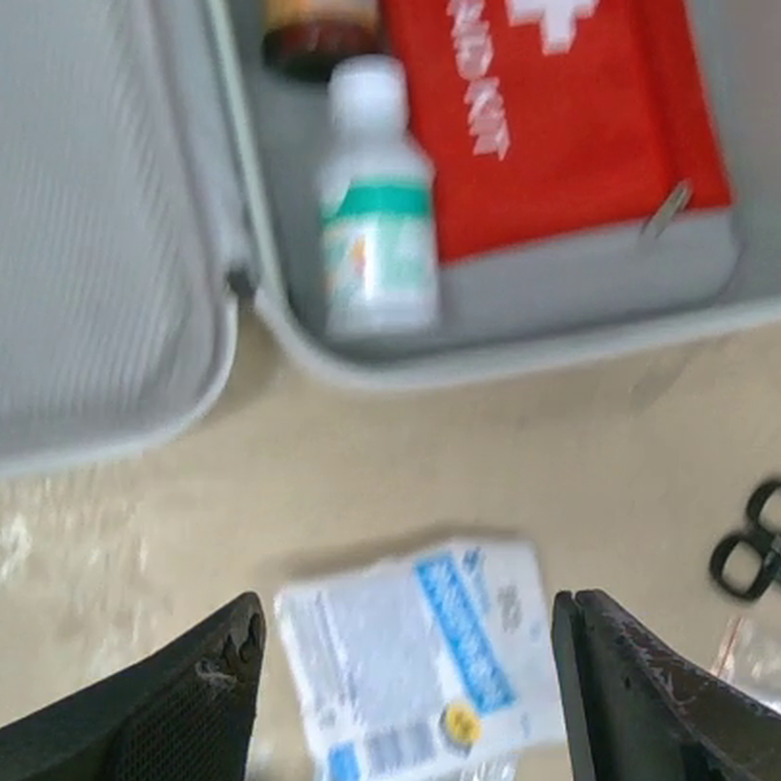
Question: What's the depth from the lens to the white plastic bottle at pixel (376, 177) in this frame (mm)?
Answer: 300 mm

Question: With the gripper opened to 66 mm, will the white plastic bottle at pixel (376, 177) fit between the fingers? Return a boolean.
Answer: True

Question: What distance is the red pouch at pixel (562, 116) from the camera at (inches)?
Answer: 13.2 in

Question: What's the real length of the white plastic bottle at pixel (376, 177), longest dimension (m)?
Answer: 0.105 m

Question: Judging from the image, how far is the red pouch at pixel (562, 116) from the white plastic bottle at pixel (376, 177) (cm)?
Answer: 8.8 cm

